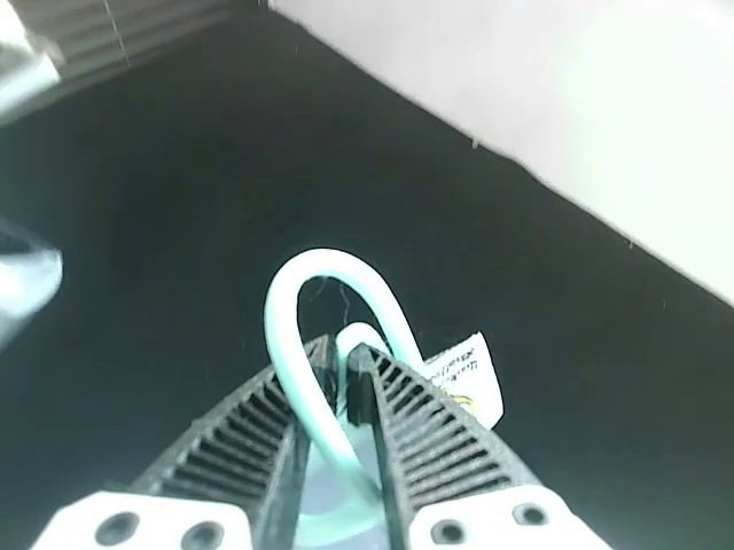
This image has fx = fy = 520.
- Estimate the distance from the camera to the surface at <188, 343>. Spell it out.
- forty centimetres
- Which has the larger depth value, the surface at <544, 361> or the surface at <459, 67>?
- the surface at <459, 67>
- Is the surface at <369, 164> farther from the camera than the surface at <284, 423>?
- yes
- Is the surface at <155, 187> less than 100 centimetres from the camera?
- yes
- How long would a straight line from the surface at <544, 361> to the surface at <369, 164> be? Spell it out.
- twenty-five centimetres
- Estimate how far from the lens the surface at <96, 345> is. Spell it out.
- forty centimetres
